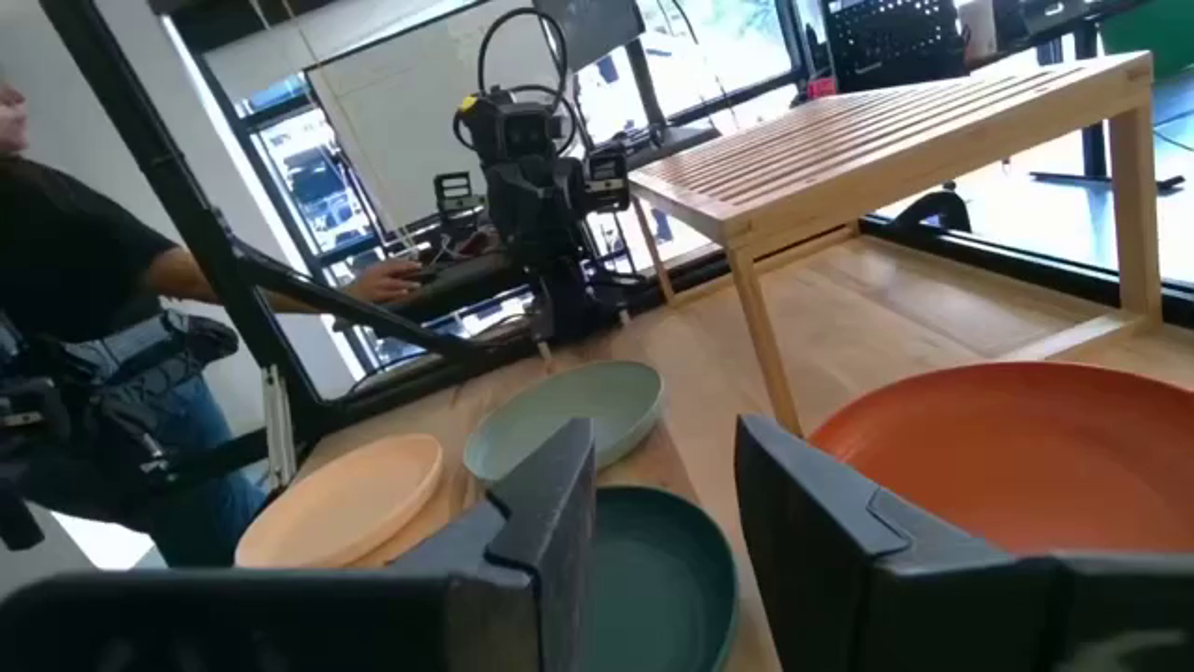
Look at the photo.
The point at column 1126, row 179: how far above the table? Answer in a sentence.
It's 0.102 m up.

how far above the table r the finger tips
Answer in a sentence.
The drop is 0.197 m.

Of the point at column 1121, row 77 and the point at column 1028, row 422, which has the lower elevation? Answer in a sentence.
The point at column 1028, row 422 is lower.

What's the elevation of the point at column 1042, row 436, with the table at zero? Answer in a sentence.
Its height is 0.016 m.

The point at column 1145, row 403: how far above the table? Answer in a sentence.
It's 0.030 m up.

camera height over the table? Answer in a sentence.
It's 0.255 m up.

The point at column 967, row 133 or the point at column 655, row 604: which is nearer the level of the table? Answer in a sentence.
It's the point at column 655, row 604.

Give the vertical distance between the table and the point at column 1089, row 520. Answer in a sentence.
It's 0.016 m up.

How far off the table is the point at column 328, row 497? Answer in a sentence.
It's 0.000 m up.

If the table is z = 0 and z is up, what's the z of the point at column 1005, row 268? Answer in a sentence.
It's 0.000 m up.

